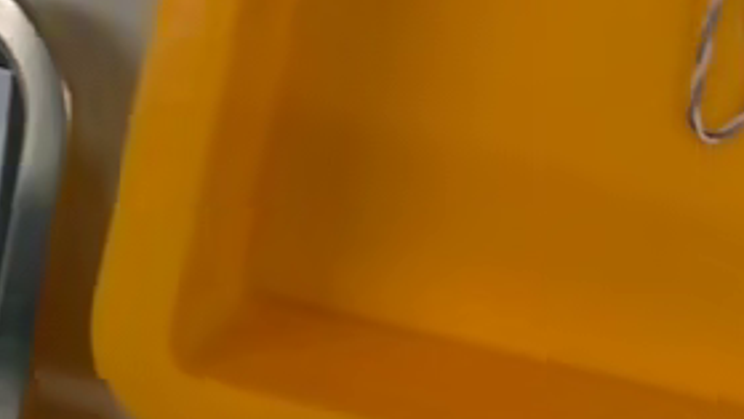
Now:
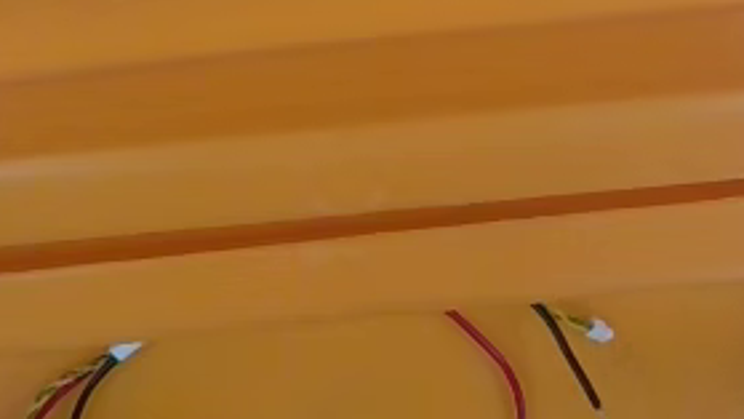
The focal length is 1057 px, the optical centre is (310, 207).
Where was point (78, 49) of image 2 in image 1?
[592, 359]
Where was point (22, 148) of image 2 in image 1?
out of view
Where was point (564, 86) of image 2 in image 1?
out of view
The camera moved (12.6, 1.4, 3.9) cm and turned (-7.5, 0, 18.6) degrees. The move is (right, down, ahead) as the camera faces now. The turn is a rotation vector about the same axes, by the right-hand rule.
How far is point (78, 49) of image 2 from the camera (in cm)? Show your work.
Match in image 1: (592, 359)
Lens distortion: small
Without the rotation = (592, 359) rotated by (7.5, 0, -18.6) degrees = (602, 125)
Parallax in x = 602 − 78 = 524 px
Pixels from centre = 602 − 310 = 292 px
Depth = (focal length × move right − pixels from centre × move ahead) ÷ parallax = (1057 × 12.6 − 292 × 3.9) ÷ 524 = (13318.2 − 1138.8) ÷ 524 = 12179.4 ÷ 524 = 23.2 cm
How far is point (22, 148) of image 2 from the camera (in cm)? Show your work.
Match in image 1: out of view, so can't triangulate
Depth ≈ 18.4 cm
